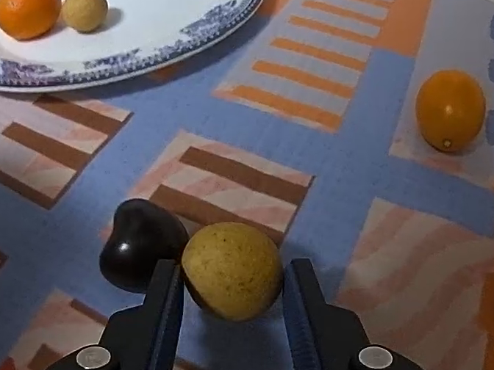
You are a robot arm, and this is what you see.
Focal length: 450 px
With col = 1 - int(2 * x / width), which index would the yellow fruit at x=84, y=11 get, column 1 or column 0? column 1
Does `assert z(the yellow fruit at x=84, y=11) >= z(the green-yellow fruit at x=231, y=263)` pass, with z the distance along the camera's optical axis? yes
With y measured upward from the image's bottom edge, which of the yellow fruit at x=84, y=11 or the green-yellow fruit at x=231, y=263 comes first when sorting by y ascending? the green-yellow fruit
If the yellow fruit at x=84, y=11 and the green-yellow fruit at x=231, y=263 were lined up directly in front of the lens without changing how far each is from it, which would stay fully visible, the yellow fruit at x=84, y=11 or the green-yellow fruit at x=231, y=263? the green-yellow fruit
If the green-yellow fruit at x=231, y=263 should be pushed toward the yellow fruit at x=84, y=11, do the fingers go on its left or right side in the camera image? right
